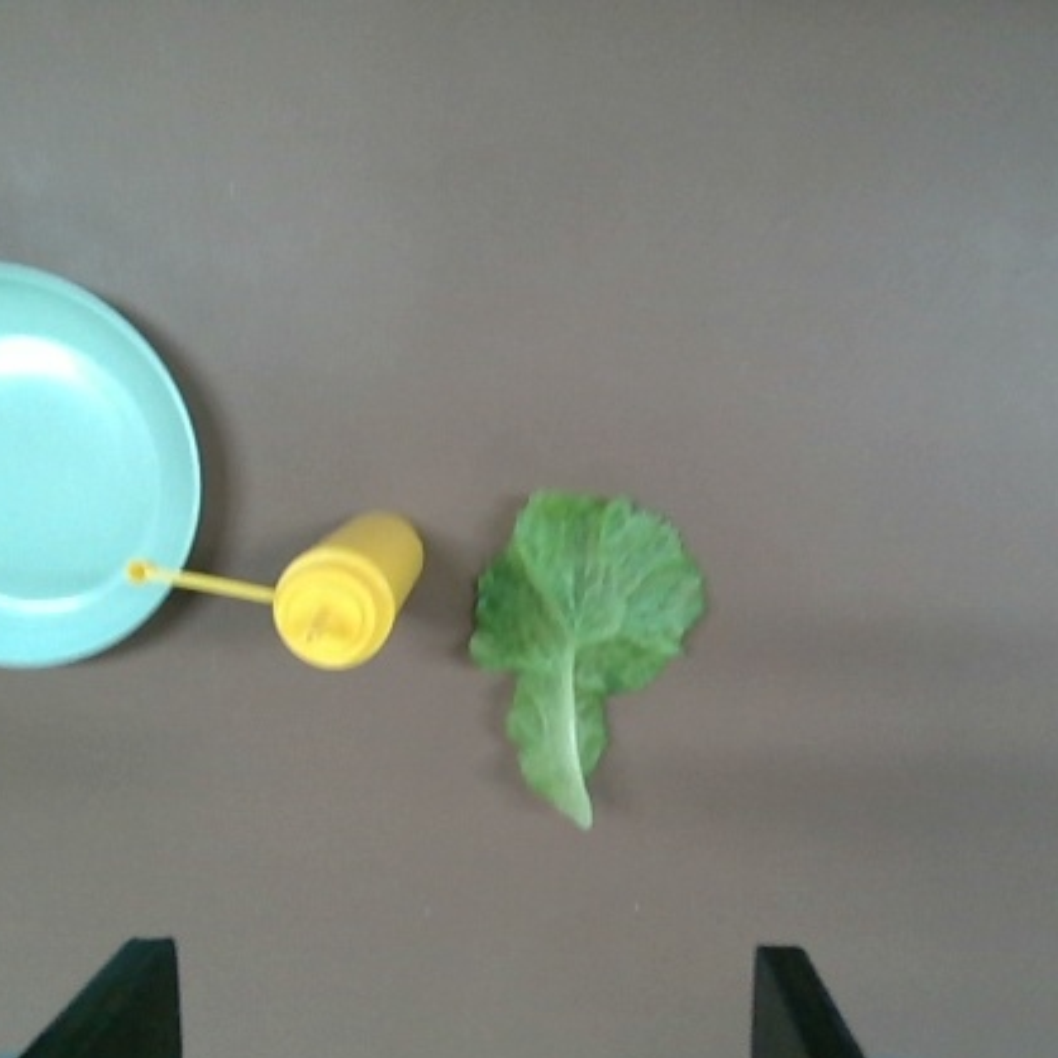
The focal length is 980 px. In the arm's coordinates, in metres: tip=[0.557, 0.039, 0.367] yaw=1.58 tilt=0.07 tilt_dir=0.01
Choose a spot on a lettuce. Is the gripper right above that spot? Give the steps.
Lettuce: at (585, 611)
Where the gripper would land: (513, 600)
Error right in the image ≈ 0.038 m
Error up in the image ≈ -0.003 m
Image right, in the arm's axes = (cos(yaw), sin(yaw)) = (cos(1.58), sin(1.58)) = (-0.009, 1.000)
Image up, in the arm's axes = (-sin(yaw), cos(yaw)) = (-1.000, -0.009)
Move = error right × image right + error up × image up = 0.038 × (-0.009, 1.000) + (-0.003) × (-1.000, -0.009) = (0.003, 0.038) m
Goal = tip + move = (0.557, 0.039) + (0.003, 0.038) = (0.560, 0.077) m
Length of the move = √(0.003² + 0.038²) = 0.038 m
Lined up (within 0.02 m)? 0.038 ≥ 0.02, so no
